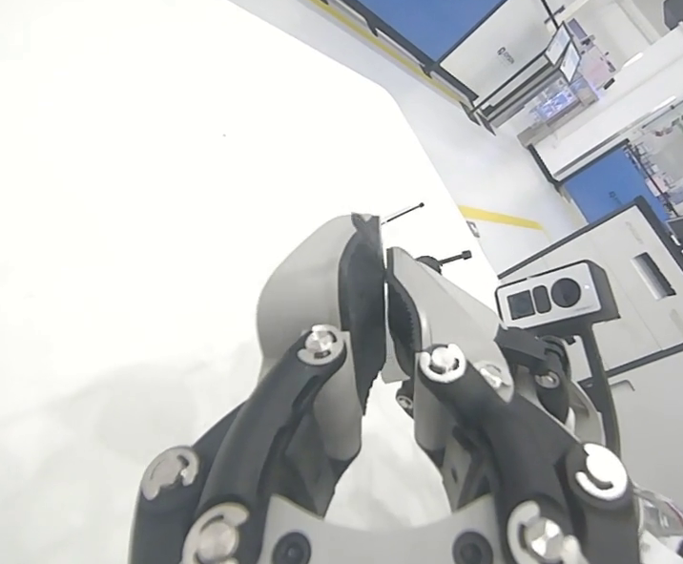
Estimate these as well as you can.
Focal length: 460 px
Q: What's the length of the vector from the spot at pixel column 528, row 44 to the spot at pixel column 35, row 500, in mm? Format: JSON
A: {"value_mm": 3999}
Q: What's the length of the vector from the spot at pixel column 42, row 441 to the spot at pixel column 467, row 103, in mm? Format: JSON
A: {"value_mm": 3984}
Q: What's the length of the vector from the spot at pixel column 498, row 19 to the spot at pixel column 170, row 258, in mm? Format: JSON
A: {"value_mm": 3435}
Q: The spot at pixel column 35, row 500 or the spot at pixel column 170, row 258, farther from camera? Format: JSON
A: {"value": "spot at pixel column 170, row 258"}
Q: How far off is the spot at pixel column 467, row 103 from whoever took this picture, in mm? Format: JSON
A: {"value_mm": 3606}
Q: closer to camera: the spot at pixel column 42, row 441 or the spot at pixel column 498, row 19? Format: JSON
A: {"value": "spot at pixel column 42, row 441"}
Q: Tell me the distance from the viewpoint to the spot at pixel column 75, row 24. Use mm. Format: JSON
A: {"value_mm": 307}
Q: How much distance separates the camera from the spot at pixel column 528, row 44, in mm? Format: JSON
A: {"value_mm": 3227}
